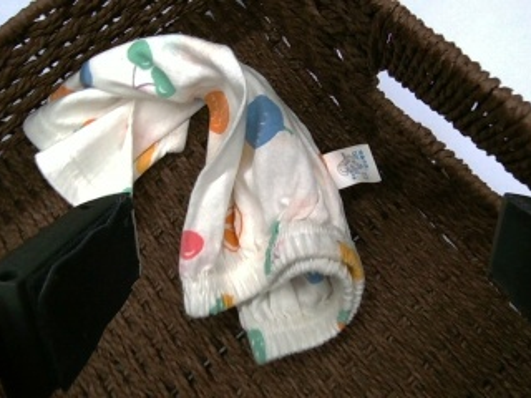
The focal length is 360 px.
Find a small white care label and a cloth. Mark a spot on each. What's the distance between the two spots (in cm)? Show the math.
Small white care label: at (352, 166), depth ≈ 18.7 cm
Cloth: at (271, 261), depth ≈ 17.1 cm
Difference in the image plane ≈ 6.2 cm
Depth difference = 18.7 - 17.1 = 1.6 cm
Straight-line distance = sqrt(difference in the image plane^2 + depth difference^2) = sqrt(6.2^2 + 1.6^2) = 6.4 cm
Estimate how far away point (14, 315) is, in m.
0.06
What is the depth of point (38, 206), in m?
0.23
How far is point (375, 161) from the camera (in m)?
0.21
